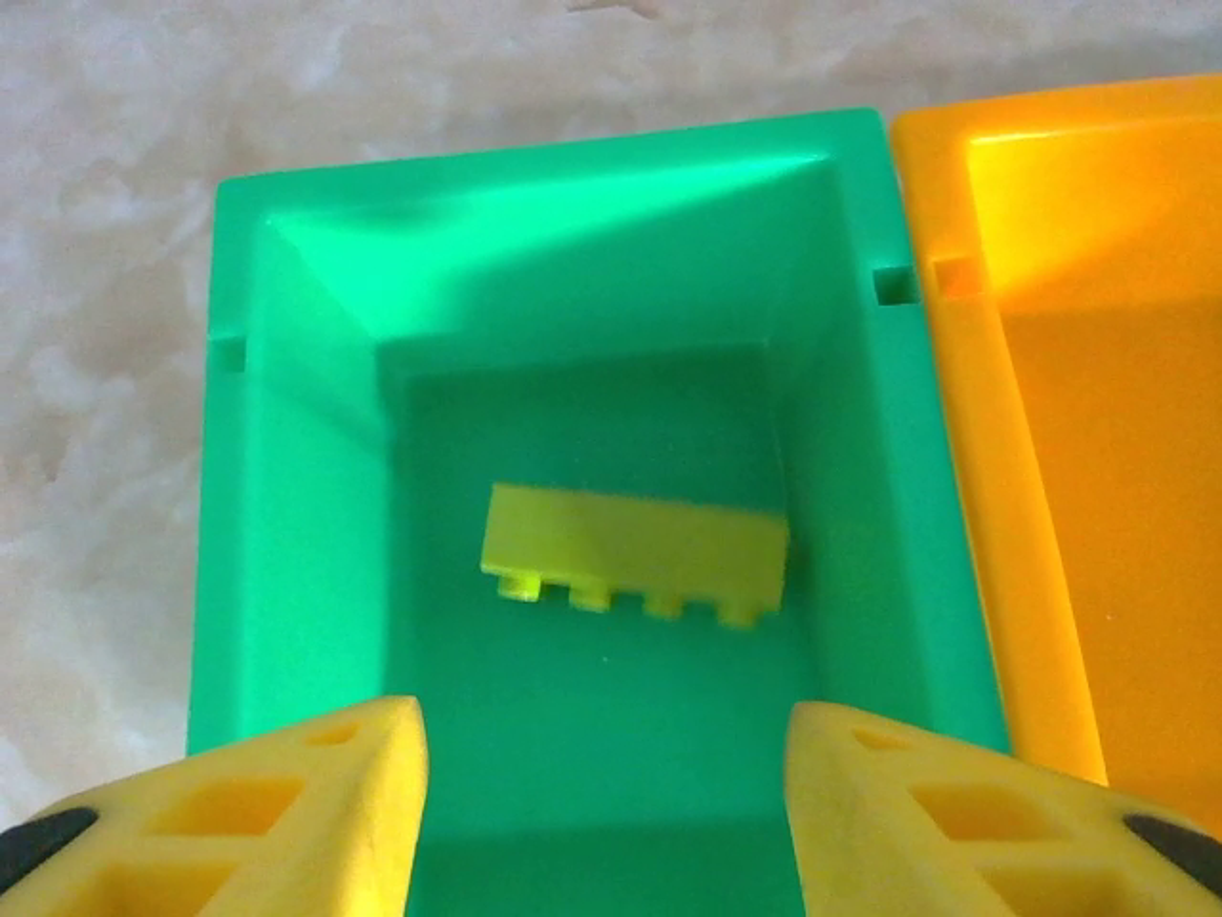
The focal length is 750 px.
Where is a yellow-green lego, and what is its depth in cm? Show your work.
Position in the image: (600, 545)
Opposite edges: (485, 539), (783, 572)
Span in pixels = √((783 - 485)² + (572 - 539)²) = 300 px
Real span ≈ 6.3 cm
Distance = focal length × real span / span in pixels = 750 × 6.3 / 300 = 15.8 cm
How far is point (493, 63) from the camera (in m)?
0.234
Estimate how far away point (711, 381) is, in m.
0.197
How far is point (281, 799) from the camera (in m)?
0.071
